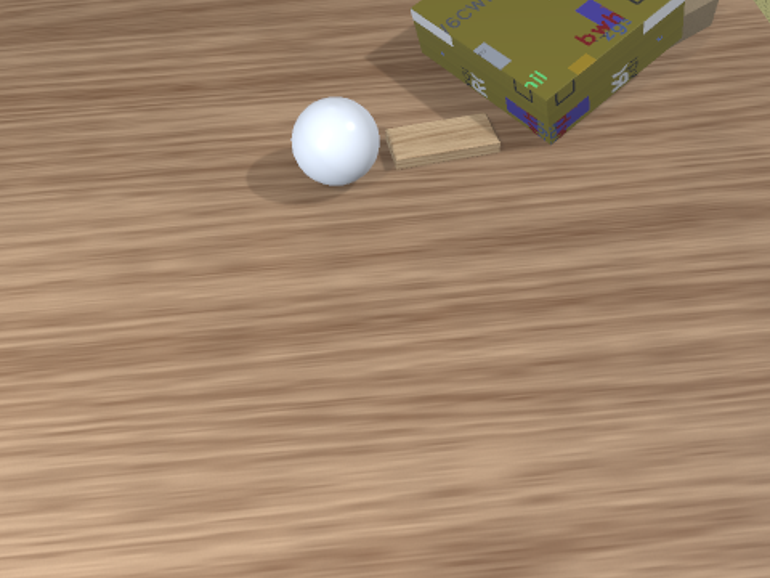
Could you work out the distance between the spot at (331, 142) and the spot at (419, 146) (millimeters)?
56 mm
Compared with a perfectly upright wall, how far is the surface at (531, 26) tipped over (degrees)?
75 degrees
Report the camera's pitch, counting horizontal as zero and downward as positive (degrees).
51 degrees
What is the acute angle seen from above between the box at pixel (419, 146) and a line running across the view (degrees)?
12 degrees
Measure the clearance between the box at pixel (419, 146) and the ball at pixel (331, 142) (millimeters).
11 mm
